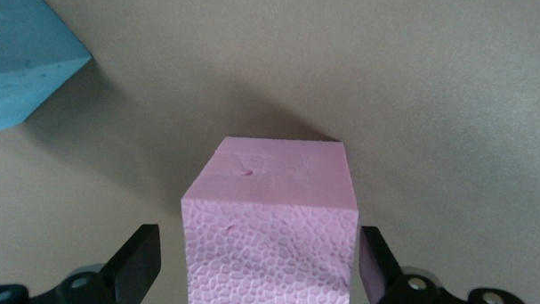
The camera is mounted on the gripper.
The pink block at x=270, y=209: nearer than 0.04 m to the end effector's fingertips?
Nope
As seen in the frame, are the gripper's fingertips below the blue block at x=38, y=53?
Yep
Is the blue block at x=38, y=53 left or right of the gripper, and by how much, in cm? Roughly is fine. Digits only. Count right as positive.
-9
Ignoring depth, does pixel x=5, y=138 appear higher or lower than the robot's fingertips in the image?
Higher
